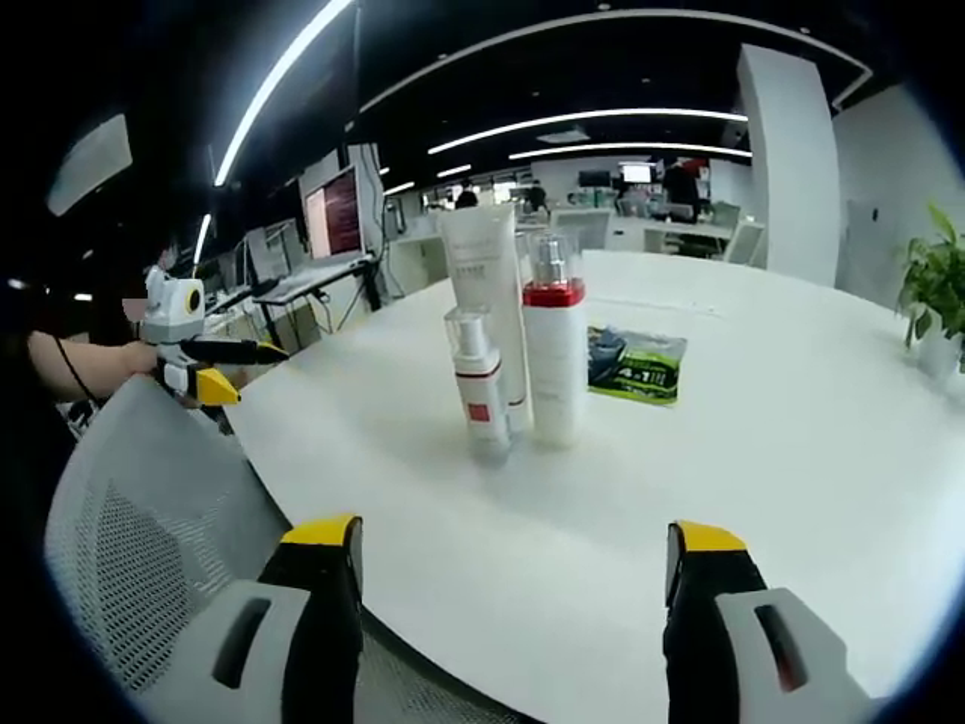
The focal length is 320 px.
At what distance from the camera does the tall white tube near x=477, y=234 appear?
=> 20.4 cm
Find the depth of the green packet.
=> 34.1 cm
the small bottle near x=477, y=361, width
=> 2.8 cm
